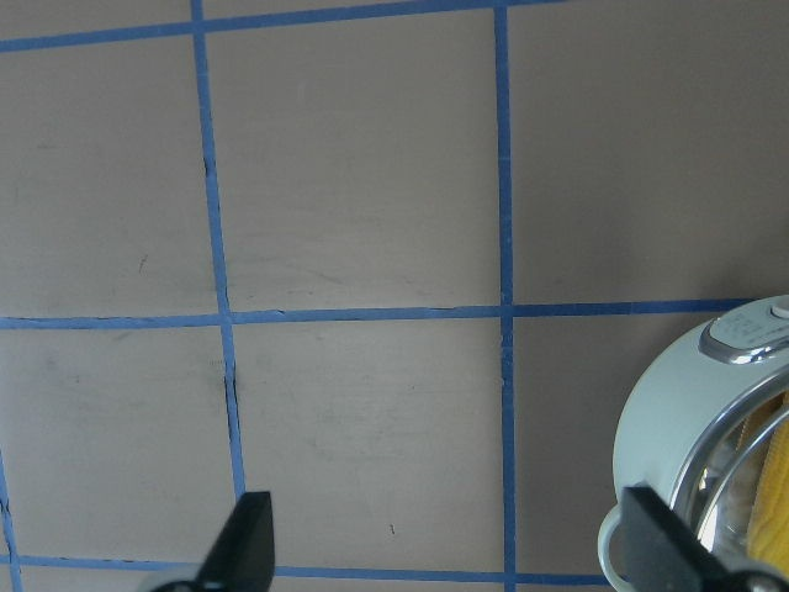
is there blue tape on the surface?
Yes, strips of blue tape run across the surface.
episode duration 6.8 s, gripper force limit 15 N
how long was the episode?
The episode lasted 6.8 s.
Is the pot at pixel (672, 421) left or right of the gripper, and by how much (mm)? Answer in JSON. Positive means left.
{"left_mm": -162}
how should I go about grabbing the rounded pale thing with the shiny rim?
Approach slowly and grip it gently, keeping it upright so whatever is inside doesn't shift or fall out.
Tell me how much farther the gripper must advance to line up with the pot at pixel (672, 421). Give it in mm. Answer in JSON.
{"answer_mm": 198}
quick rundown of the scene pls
A plain greyish surface is marked into a grid with blue lines, and most of it is empty. A pale rounded container with a shiny metallic rim sits at the lower right, partly cut off, with something yellow inside. Dark gripper fingers poke in along the bottom edge.
